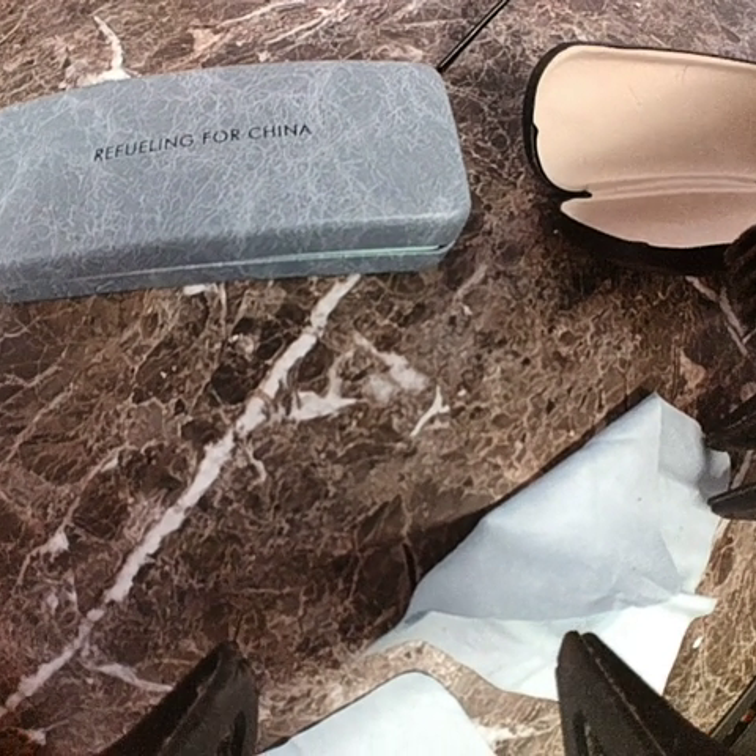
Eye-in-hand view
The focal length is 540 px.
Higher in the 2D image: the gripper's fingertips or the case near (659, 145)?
the case near (659, 145)
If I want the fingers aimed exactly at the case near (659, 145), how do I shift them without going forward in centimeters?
right by 10.9 cm, then up by 9.8 cm
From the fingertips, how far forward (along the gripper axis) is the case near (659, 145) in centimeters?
15.9 cm
